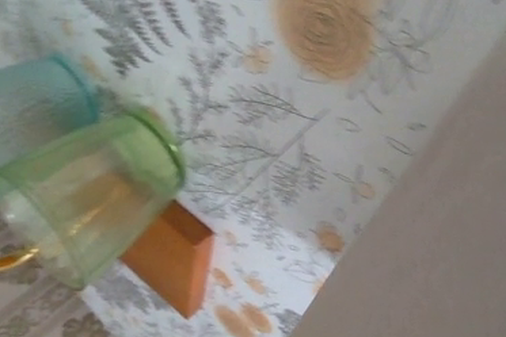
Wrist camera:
In the real world, the longest dimension of the green tumbler at pixel (84,194) is about 10.8 cm.
To grasp the green tumbler at pixel (84,194), the gripper must open about 7.1 cm.
